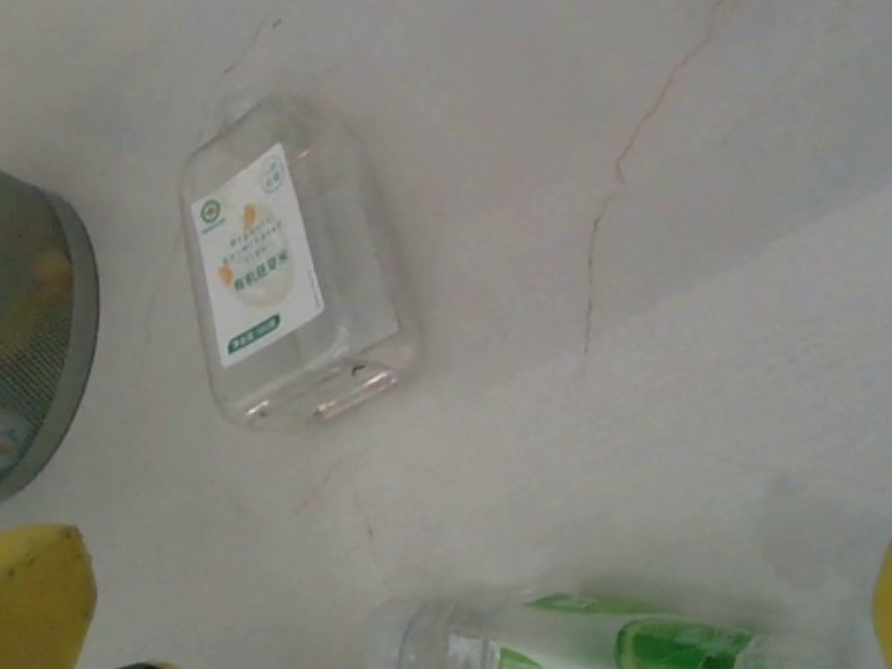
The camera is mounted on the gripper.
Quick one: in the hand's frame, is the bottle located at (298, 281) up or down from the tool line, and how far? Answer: Down by 7.7 cm.
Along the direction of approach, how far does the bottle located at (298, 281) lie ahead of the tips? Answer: 22.9 cm.
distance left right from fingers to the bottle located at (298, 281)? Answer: Left by 7.6 cm.
